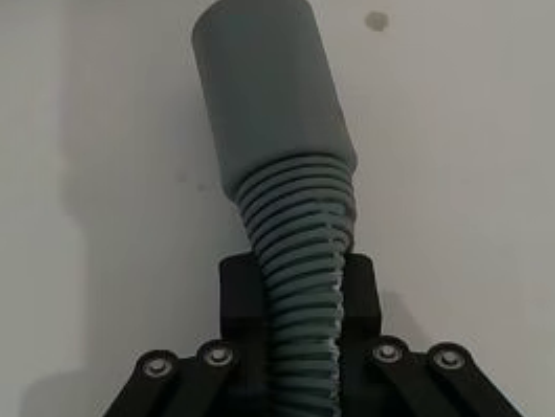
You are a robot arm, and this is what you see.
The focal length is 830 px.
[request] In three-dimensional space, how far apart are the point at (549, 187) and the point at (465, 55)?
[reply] 3.0 cm
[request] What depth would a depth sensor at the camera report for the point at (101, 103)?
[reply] 16.0 cm
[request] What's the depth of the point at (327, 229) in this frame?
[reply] 15.2 cm
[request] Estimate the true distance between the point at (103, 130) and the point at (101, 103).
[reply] 0.6 cm
